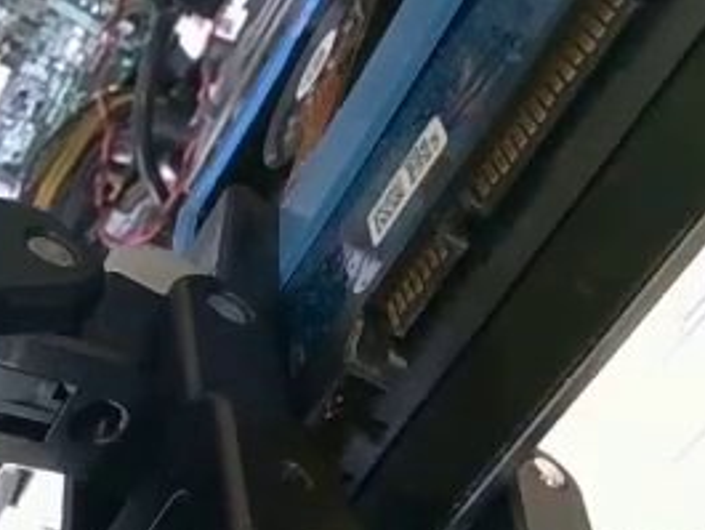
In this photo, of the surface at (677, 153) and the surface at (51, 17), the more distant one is the surface at (51, 17).
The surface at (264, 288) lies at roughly 128 mm from the camera.
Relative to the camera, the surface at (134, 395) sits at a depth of 106 mm.
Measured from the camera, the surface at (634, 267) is 101 mm away.
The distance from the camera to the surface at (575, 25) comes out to 99 mm.
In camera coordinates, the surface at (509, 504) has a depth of 113 mm.
